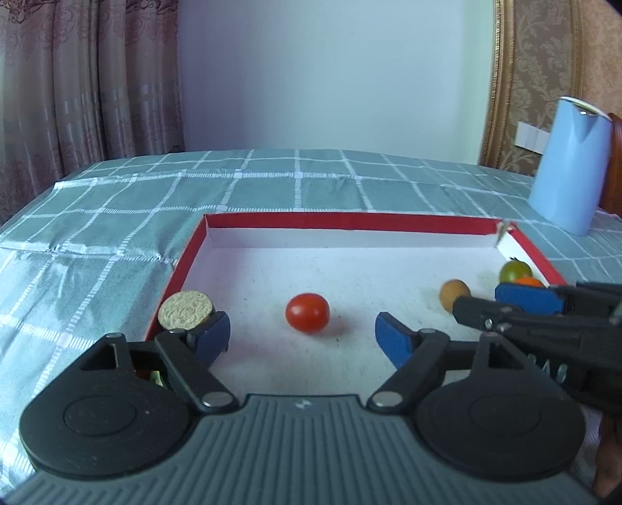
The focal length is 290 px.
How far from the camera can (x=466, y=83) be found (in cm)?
79.8

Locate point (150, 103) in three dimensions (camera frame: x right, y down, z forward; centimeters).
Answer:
(-61.0, -57.0, 93.4)

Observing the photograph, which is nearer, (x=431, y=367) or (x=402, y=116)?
(x=431, y=367)

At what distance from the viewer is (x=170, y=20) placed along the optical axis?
83.2 centimetres

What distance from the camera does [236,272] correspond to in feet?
0.768

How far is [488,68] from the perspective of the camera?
2.340 feet

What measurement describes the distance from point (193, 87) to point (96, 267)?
1.092 meters

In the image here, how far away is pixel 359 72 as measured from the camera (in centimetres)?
89.1

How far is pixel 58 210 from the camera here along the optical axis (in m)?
0.326

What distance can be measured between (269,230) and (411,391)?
212mm

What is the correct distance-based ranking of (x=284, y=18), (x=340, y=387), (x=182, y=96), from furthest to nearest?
(x=182, y=96)
(x=284, y=18)
(x=340, y=387)

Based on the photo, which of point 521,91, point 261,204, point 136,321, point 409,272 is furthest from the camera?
point 521,91

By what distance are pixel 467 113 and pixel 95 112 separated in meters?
1.265

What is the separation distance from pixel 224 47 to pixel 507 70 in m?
1.041

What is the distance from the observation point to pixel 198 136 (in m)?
1.145

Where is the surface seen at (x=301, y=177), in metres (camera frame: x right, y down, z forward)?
(-0.004, -0.103, 0.424)

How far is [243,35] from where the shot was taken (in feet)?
2.887

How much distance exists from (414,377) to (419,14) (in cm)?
112.8

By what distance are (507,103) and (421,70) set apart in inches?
12.74

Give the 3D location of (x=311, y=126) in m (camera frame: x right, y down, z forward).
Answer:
(0.031, -0.459, 1.041)

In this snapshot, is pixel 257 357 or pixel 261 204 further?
pixel 261 204

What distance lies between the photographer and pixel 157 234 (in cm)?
27.9

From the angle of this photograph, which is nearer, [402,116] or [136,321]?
[136,321]
